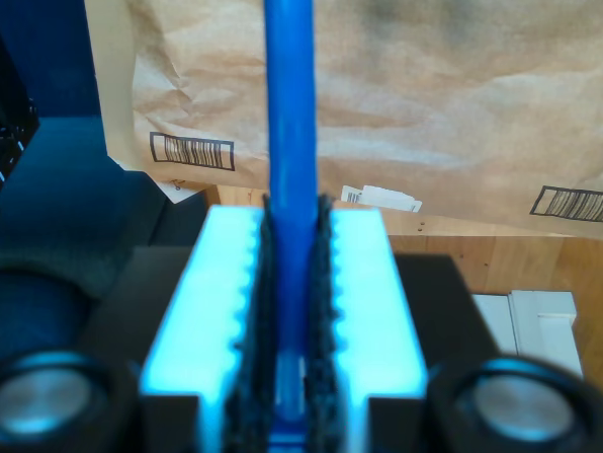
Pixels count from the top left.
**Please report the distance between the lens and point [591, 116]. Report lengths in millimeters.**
519 mm.

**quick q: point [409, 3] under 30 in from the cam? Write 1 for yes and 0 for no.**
1

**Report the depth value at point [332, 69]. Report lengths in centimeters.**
It's about 52.4 cm away.

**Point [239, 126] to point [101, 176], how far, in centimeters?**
Close to 61.0 cm.

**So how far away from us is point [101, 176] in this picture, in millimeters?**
I'd say 1096 mm.

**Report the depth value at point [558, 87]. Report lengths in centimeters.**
Looks like 50.8 cm.

